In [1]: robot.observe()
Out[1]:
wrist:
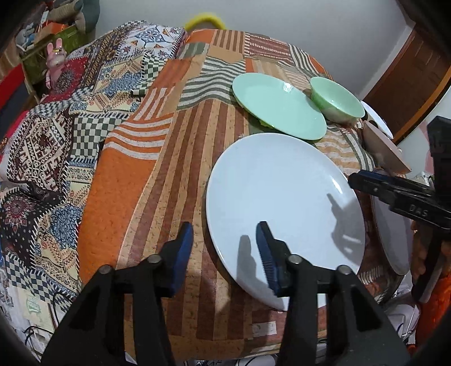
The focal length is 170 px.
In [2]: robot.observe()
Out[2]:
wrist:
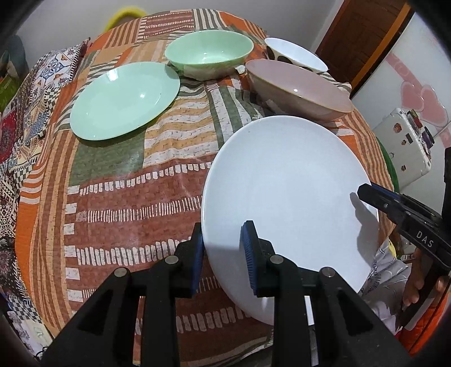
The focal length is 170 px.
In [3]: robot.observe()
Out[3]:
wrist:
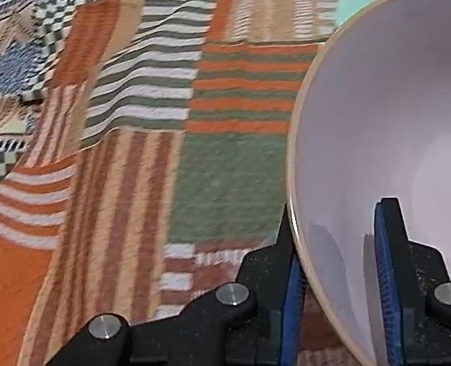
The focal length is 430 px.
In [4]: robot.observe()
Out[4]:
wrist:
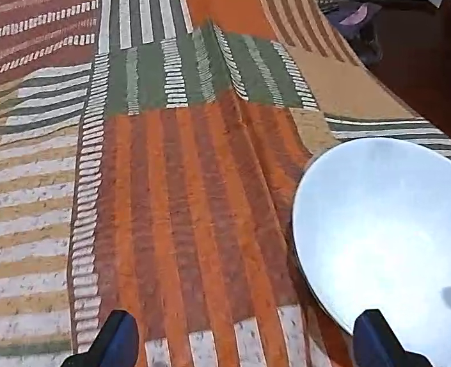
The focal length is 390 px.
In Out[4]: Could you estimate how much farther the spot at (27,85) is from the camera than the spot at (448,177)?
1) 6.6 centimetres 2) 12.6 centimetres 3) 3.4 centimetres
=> 2
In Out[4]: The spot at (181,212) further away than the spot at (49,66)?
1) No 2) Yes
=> 1
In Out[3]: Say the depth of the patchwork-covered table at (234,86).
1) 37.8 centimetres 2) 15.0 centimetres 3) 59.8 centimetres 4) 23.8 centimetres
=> 1
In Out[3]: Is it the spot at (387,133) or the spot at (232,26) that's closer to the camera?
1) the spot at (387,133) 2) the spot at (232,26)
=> 1
